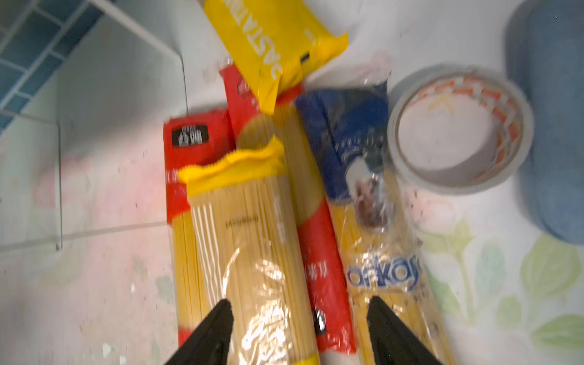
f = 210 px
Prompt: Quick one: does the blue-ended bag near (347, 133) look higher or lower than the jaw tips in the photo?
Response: Higher

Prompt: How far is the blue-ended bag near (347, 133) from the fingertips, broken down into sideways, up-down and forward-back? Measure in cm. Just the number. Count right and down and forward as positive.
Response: (+4.2, -5.1, +10.3)

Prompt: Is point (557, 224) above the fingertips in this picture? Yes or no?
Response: Yes

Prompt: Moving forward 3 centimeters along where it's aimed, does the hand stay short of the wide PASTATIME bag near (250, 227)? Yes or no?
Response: Yes

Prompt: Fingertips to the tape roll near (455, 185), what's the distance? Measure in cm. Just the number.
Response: 14.7

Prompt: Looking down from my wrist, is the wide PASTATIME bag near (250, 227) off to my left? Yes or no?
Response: Yes

